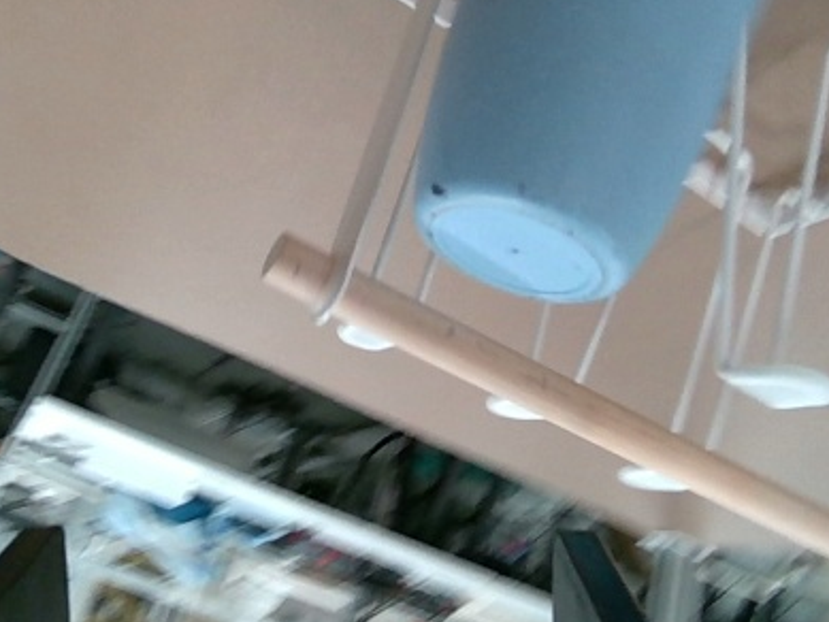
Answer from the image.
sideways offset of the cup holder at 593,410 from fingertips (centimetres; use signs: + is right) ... +8
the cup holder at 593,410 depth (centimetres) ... 24
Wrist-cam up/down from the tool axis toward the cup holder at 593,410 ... up
